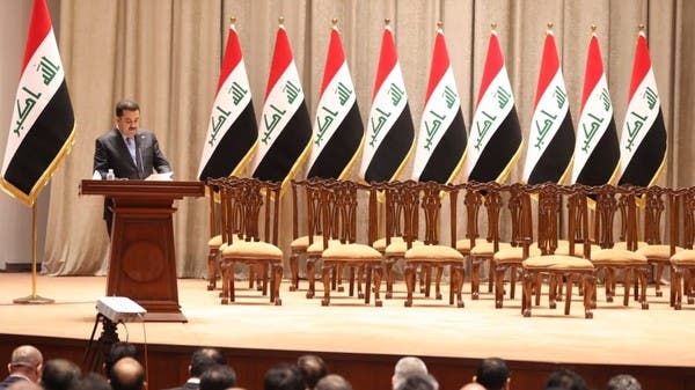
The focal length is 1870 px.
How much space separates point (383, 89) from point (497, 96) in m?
1.07

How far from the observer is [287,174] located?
56.5 ft

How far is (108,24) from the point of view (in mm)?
18439

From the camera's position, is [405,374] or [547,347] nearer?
[405,374]

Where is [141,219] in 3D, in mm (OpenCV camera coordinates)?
(-1242, 147, 11286)

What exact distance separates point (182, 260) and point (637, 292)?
17.2 feet

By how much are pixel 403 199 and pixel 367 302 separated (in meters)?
0.87

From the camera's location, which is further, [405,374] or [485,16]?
[485,16]

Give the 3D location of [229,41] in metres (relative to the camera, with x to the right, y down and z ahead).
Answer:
(-1.11, -1.46, 17.64)

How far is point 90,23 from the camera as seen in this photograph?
60.5 ft

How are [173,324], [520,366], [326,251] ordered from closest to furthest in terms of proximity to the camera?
[520,366] → [173,324] → [326,251]

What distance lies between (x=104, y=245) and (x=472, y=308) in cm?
541

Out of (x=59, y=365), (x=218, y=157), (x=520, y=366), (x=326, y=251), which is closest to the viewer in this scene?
(x=59, y=365)

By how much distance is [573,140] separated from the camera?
57.4 ft

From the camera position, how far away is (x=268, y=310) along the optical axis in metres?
13.3

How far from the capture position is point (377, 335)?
1102 centimetres

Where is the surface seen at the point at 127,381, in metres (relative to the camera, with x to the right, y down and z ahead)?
(-0.68, 0.58, 5.81)

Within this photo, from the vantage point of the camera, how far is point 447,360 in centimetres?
934

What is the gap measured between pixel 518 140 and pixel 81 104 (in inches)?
170

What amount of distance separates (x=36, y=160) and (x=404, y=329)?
12.2 ft

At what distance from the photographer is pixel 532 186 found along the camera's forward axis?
13.9m

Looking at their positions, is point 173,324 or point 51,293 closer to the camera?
point 173,324

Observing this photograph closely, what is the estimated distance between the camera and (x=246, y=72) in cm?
1822
